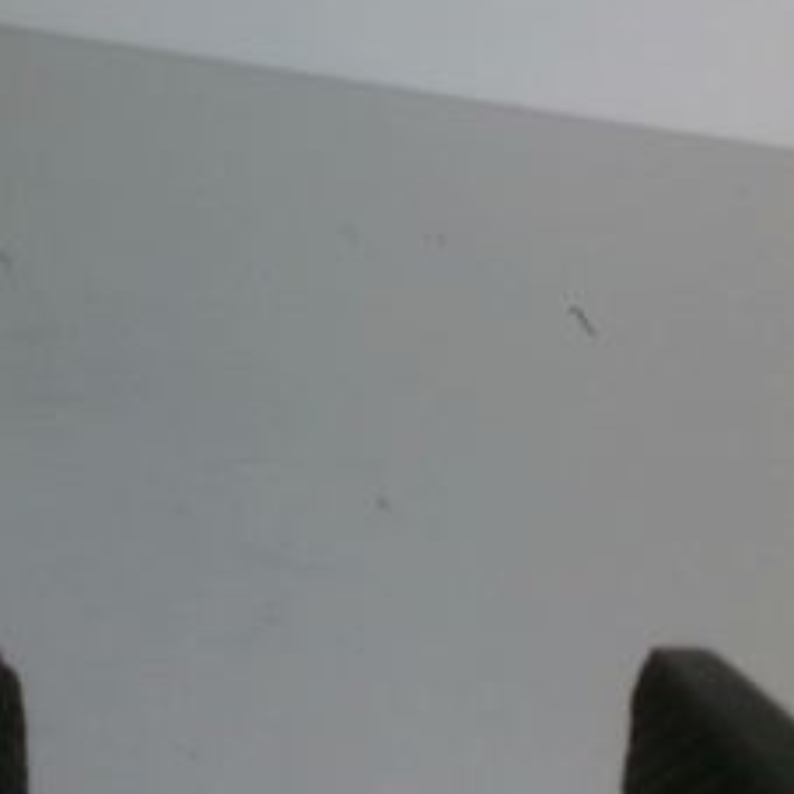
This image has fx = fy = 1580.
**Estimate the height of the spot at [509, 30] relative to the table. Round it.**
~4 cm.

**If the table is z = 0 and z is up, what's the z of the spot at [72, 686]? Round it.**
~0 cm.

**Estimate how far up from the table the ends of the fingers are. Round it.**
~30 cm.

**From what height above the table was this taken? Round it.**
~41 cm.

